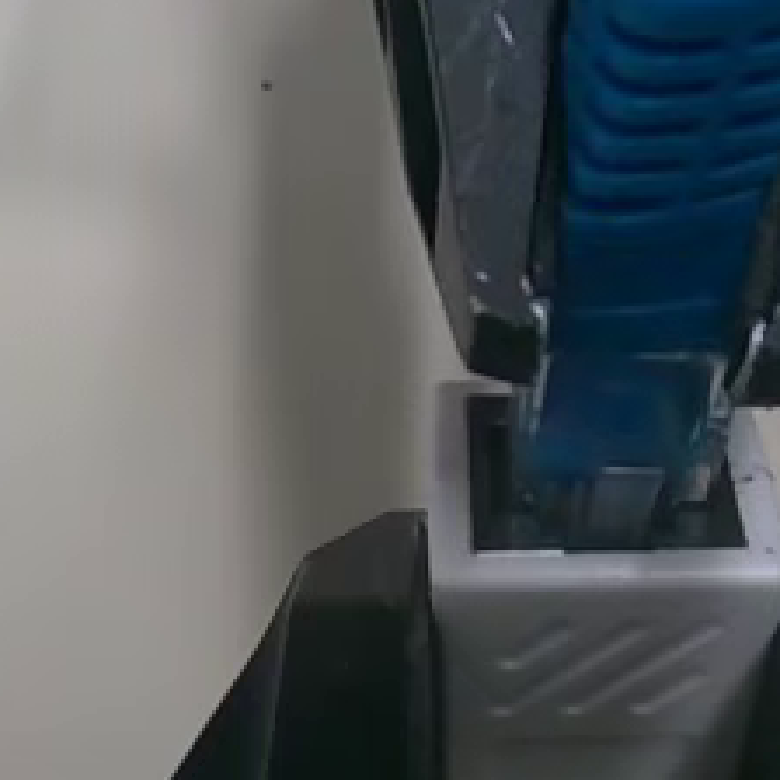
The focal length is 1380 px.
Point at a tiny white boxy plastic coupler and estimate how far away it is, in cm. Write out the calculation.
Location: (604, 698)
Edges: (440, 644), (767, 644)
Size in pixels = 767 - 440 = 327 px
True size ≈ 1.9 cm
Distance from the camera = focal length × true size / size in pixels = 1380 × 1.9 / 327 = 8.0 cm
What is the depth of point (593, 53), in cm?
6.2
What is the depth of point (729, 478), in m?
0.079
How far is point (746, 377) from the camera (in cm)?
6.5
